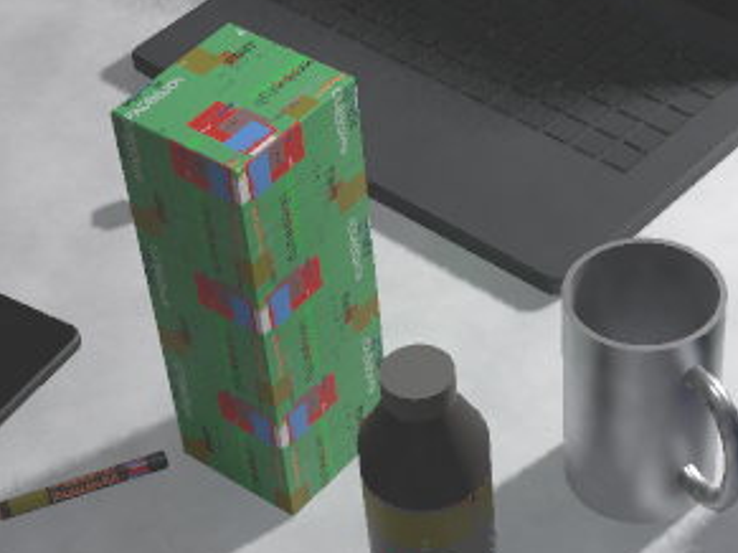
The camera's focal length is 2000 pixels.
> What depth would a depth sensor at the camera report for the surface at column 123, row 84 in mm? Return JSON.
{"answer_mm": 1145}
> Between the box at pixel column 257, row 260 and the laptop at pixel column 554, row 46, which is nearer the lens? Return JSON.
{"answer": "box"}
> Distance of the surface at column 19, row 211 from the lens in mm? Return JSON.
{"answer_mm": 1070}
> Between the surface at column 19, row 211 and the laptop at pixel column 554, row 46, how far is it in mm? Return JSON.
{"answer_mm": 306}
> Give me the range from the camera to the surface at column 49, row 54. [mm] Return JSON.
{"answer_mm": 1172}
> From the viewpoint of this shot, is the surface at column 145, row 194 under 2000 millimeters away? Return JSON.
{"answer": true}
